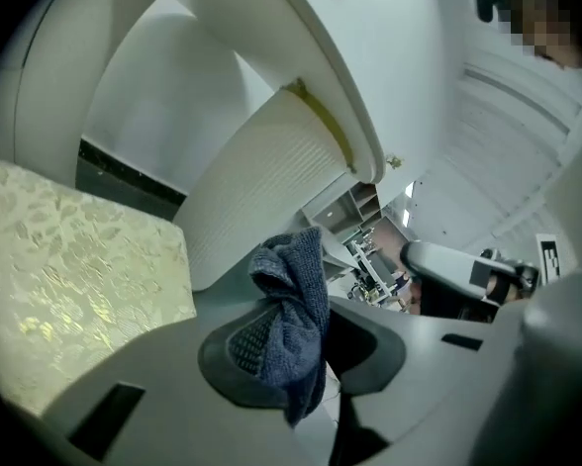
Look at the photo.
Camera distance of the cloth at pixel (290,315)?
A. 5.8 cm B. 3.7 cm C. 9.1 cm
C
Camera distance of point (380,327)?
A. 6.0 cm B. 2.8 cm
A
Camera distance of point (280,139)?
A. 26.5 cm B. 42.3 cm
A
